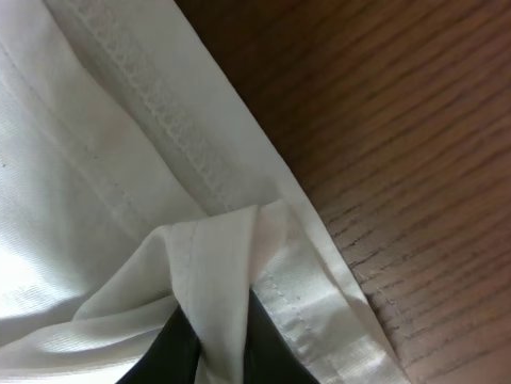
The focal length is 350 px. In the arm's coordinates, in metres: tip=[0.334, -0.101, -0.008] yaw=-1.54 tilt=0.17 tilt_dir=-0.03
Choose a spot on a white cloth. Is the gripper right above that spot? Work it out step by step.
White cloth: pixel (76, 140)
Where the gripper would land: (219, 317)
Gap right in the picture ≈ -0.035 m
Gap up in the picture ≈ 0.048 m
Picture right, in the arm's axes = (cos(yaw), sin(yaw)) = (cos(-1.54), sin(-1.54)) = (0.031, -1.000)
Picture up, in the arm's axes = (-sin(yaw), cos(yaw)) = (1.000, 0.031)
Move = gap right × picture right + gap up × picture up = -0.035 × (0.031, -1.000) + 0.048 × (1.000, 0.031) = (0.047, 0.036) m
New position = tip + move = (0.334, -0.101) + (0.047, 0.036) = (0.381, -0.065) m
Distance to move = √(0.047² + 0.036²) = 0.059 m
Lined up (within 0.02 m)? 0.059 ≥ 0.02, so no
